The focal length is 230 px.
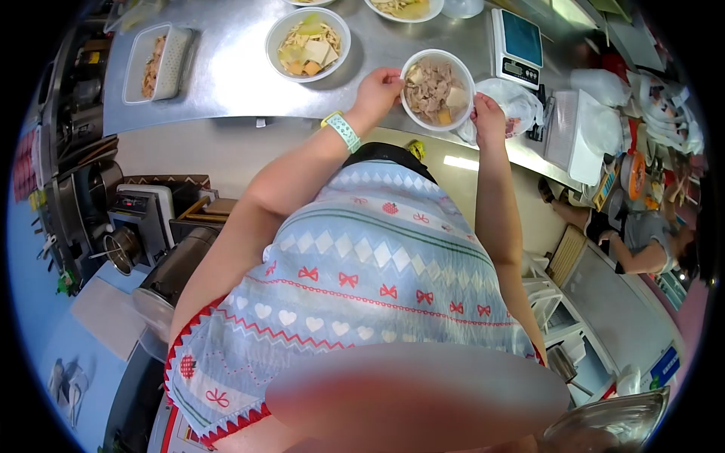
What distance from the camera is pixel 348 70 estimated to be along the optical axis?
0.413m

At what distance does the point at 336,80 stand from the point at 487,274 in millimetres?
462

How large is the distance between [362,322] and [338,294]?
31 millimetres

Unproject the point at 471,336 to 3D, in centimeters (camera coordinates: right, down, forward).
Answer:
(10.5, 10.3, 18.6)

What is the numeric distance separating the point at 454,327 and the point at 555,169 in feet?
2.318

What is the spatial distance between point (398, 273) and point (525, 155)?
0.625 metres

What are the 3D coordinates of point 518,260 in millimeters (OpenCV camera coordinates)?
(277, 55, 336)

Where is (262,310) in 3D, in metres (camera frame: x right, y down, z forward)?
(-0.077, 0.064, 0.162)

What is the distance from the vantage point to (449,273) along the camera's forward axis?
0.217 m

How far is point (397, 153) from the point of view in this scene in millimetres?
457

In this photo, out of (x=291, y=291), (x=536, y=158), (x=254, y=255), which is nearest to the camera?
(x=291, y=291)

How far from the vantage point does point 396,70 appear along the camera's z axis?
0.353 meters

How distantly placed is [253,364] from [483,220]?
0.400 m

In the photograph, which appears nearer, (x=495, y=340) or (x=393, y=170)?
(x=495, y=340)

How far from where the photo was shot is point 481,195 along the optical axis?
0.388 m

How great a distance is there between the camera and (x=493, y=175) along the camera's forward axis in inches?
13.91

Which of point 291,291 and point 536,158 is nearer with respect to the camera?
point 291,291

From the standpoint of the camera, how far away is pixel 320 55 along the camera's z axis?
0.352m

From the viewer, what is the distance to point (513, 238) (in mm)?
343

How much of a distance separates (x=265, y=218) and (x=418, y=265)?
0.199 metres

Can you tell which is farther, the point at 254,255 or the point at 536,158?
the point at 536,158

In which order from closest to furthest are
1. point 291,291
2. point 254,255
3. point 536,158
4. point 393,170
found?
point 291,291, point 254,255, point 393,170, point 536,158

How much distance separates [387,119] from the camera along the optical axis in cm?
47.9
